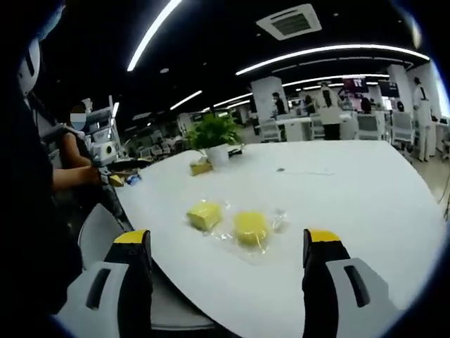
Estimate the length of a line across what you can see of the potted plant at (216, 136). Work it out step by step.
True size ≈ 26.3 cm
Edges: (204, 150), (233, 120)
Size in the image = √((233 − 204)² + (150 − 120)²) = 42 px
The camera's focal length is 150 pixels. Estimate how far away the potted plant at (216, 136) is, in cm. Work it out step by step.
Distance = focal length × true size / size in the image = 150 × 26.3 / 42 = 93.9 cm
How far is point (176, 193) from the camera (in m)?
0.67
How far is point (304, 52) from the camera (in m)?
2.47
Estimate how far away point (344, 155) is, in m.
0.58
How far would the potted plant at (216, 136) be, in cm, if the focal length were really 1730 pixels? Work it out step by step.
Distance = focal length × true size / size in the image = 1730 × 26.3 / 42 = 1083.3 cm
